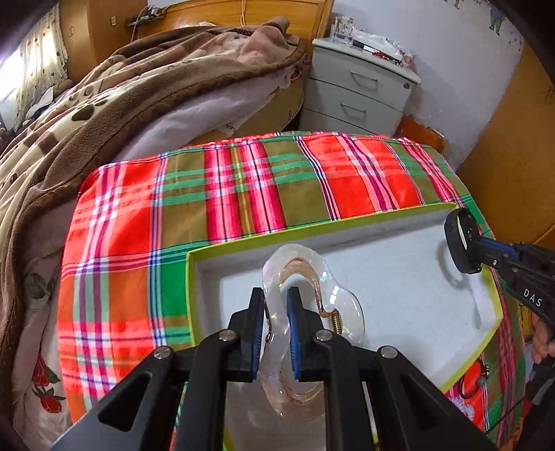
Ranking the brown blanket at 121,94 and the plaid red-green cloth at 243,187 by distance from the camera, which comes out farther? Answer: The brown blanket.
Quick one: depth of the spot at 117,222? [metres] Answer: 0.161 m.
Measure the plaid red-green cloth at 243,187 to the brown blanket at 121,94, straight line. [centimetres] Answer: 35.8 cm.
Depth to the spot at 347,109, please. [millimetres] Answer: 681 mm.
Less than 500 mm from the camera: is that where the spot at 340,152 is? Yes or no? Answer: Yes.
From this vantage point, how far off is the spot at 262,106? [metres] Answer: 0.526 m.
